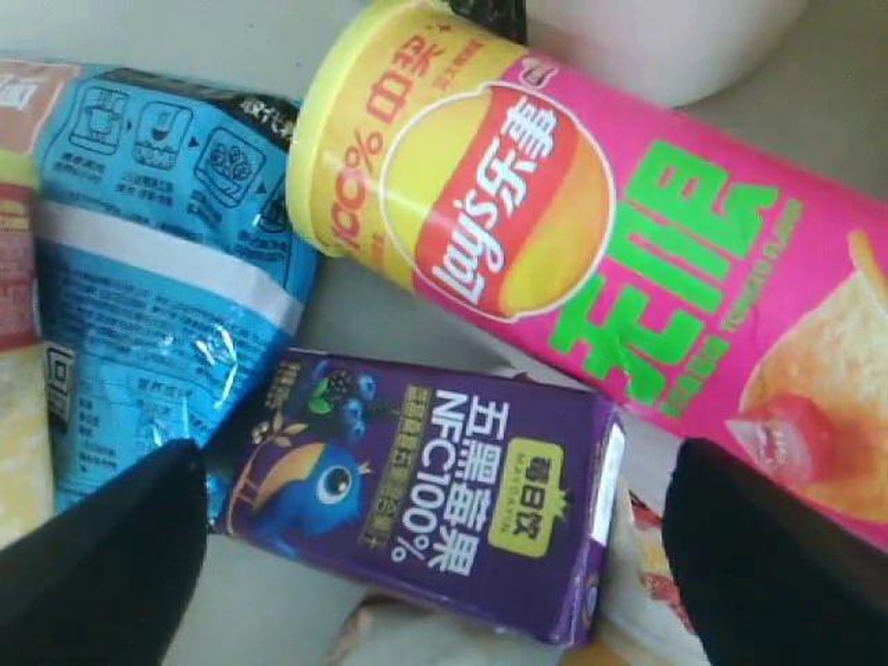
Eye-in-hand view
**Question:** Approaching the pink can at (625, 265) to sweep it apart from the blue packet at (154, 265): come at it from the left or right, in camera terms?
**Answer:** Left

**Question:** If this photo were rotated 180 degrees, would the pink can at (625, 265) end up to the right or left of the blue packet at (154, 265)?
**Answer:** Left

